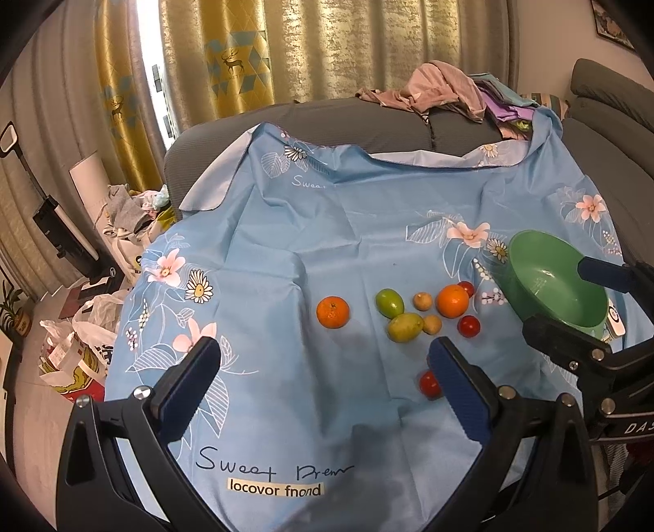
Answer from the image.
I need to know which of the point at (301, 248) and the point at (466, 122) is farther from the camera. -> the point at (466, 122)
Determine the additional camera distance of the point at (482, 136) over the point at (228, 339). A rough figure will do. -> about 29 cm
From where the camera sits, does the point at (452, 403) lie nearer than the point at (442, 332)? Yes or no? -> yes
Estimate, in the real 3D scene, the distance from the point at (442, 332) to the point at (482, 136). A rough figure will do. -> about 67 cm
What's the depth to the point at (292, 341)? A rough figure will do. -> about 29 cm
